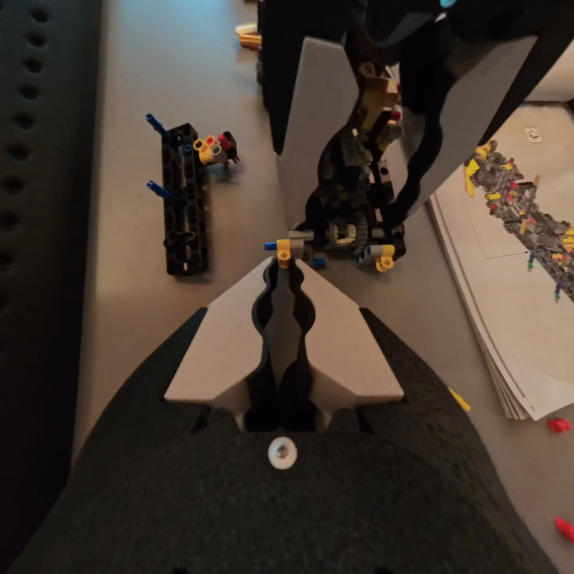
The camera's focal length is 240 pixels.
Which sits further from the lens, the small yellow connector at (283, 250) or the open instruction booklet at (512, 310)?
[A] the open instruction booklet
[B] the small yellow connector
[A] the open instruction booklet
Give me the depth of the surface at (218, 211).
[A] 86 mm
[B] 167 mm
[B] 167 mm
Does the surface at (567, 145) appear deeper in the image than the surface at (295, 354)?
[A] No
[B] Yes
[B] Yes
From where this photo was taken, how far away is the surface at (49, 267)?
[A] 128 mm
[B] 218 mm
[A] 128 mm
